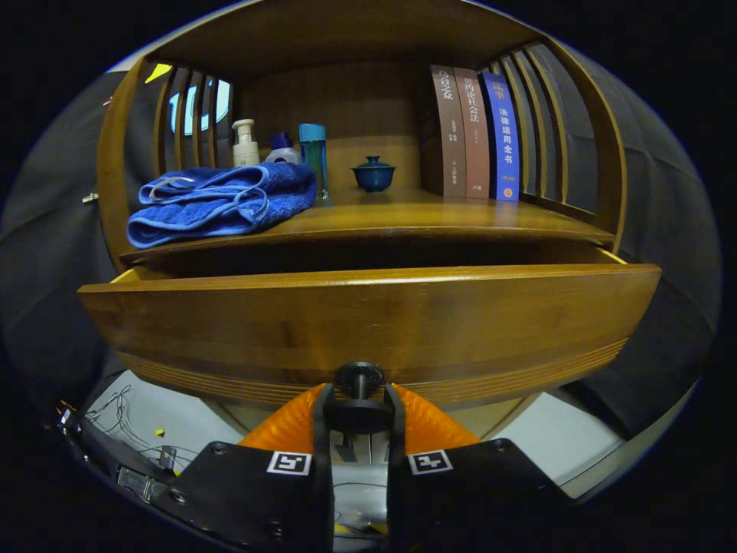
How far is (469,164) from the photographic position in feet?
1.008

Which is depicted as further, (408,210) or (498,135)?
(498,135)

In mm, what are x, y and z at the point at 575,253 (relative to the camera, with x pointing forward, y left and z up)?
(173, -192, 28)

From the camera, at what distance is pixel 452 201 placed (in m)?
0.290

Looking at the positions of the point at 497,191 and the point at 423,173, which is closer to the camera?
the point at 497,191

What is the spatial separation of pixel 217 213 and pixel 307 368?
15.6 centimetres

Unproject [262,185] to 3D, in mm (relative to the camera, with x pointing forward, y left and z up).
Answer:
(192, 91, 92)

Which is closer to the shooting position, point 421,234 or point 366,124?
point 421,234

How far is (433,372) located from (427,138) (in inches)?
16.35

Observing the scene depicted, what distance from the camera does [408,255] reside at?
0.584 ft

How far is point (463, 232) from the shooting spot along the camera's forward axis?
6.68 inches

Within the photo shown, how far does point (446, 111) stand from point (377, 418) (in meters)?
0.394

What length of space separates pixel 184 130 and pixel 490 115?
0.471m

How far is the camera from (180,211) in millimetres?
177

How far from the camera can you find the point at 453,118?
0.890ft

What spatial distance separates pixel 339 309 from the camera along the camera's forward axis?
12.1cm

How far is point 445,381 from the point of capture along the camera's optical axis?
0.142m

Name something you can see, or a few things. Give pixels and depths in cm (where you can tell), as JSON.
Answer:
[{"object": "countertop", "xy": [401, 215], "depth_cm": 20.9}, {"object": "drawer", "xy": [370, 323]}]
